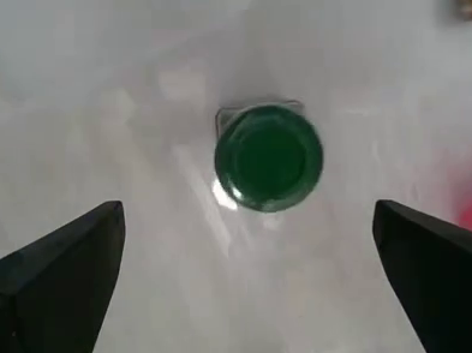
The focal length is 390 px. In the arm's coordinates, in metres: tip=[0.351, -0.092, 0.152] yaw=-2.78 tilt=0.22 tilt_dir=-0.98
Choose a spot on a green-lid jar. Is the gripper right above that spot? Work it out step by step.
Green-lid jar: at (268, 157)
Going straight down, the gripper lands at: (249, 183)
Gap right in the image ~ 0.007 m
Gap up in the image ~ 0.009 m
Image right, in the arm's axes = (cos(yaw), sin(yaw)) = (cos(-2.78), sin(-2.78)) = (-0.935, -0.354)
Image up, in the arm's axes = (-sin(yaw), cos(yaw)) = (0.354, -0.935)
Move = gap right * image right + gap up * image up = 0.007 * (-0.935, -0.354) + 0.009 * (0.354, -0.935) = (-0.003, -0.011) m
Goal = tip + move = (0.351, -0.092) + (-0.003, -0.011) = (0.348, -0.103) m
Length of the move = sqrt((-0.003)**2 + (-0.011)**2) = 0.011 m
Lined up (within 0.02 m)? 0.011 < 0.02, so yes
